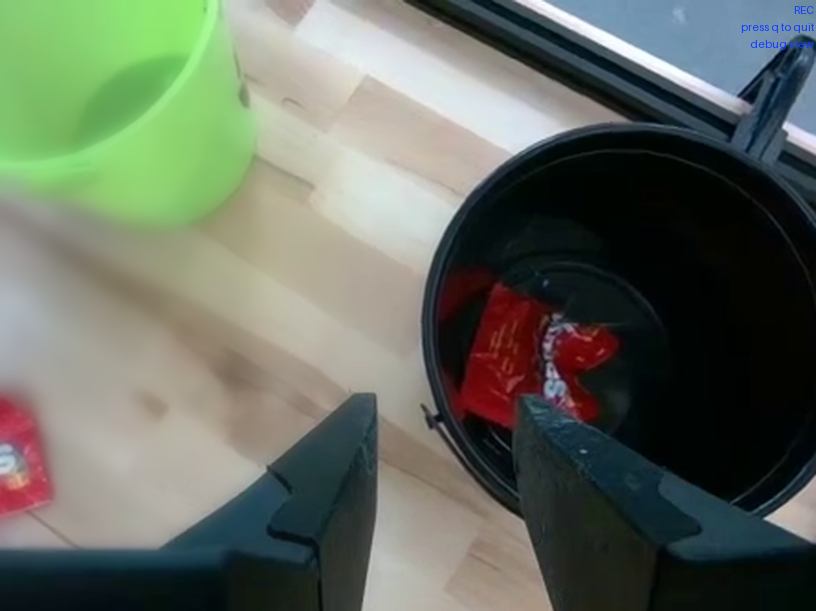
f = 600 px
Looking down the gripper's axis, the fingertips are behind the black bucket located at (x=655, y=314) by 19.8cm.
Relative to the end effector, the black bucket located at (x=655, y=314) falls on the right.
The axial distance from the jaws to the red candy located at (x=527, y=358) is 17.3cm.
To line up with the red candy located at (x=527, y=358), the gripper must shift right.
